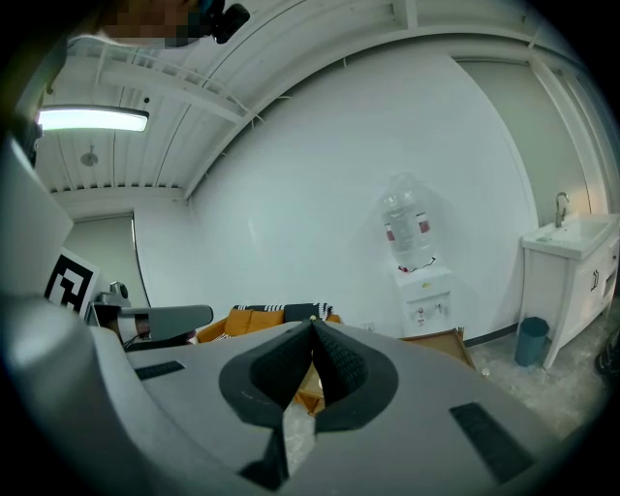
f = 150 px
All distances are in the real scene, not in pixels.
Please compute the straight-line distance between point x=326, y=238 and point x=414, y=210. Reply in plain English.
I get 26.5 inches.

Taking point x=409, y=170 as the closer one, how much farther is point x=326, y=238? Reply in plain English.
Something like 14.3 inches.

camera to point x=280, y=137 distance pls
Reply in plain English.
About 48.5 inches from the camera.

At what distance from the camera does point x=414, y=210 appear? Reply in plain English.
Approximately 25.5 inches.

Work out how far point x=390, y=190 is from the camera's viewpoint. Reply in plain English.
Depth: 29.0 inches.

